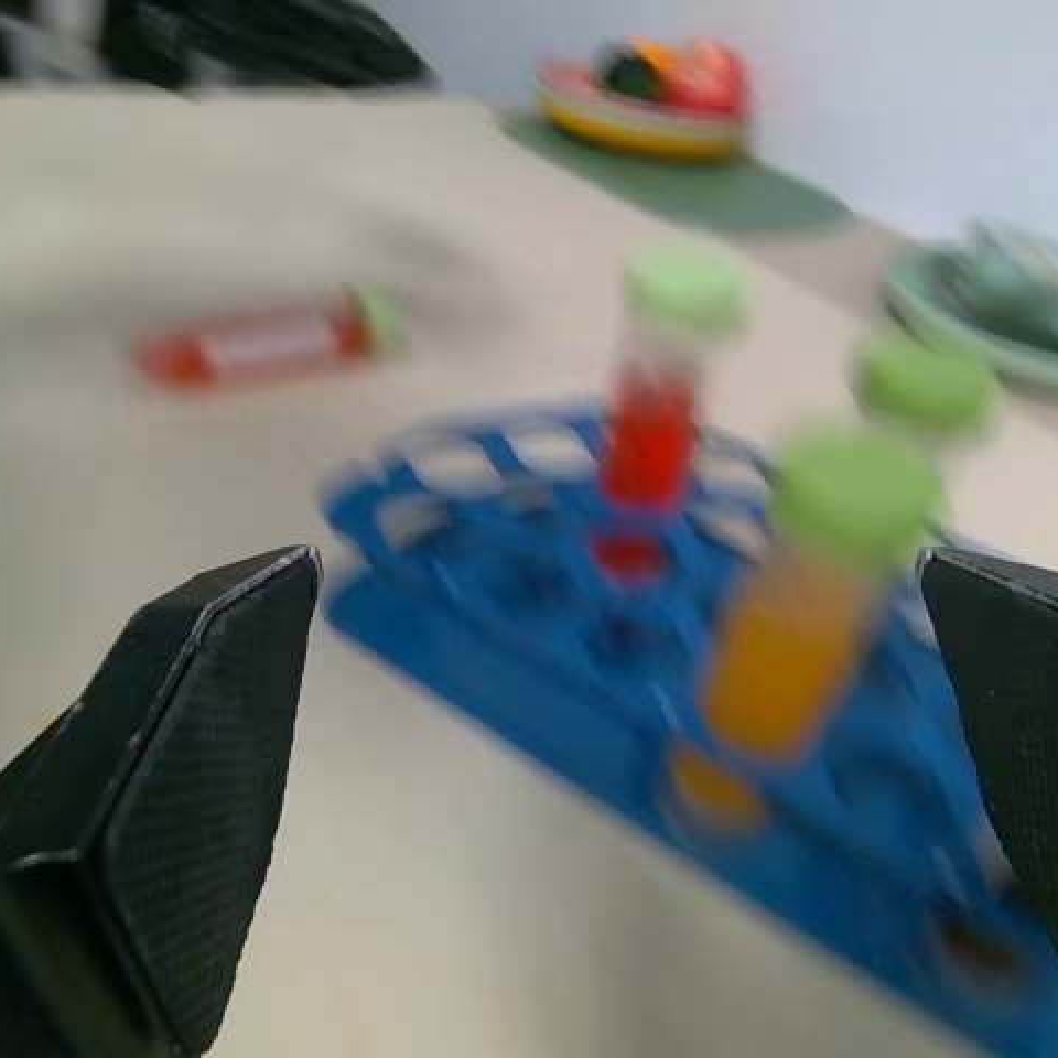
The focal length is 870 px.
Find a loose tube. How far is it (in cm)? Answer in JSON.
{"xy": [265, 340], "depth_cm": 38.0}
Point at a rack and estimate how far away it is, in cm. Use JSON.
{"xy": [510, 640], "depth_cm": 22.9}
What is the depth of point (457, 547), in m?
0.26
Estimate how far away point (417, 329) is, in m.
0.45
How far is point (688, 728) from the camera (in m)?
0.21
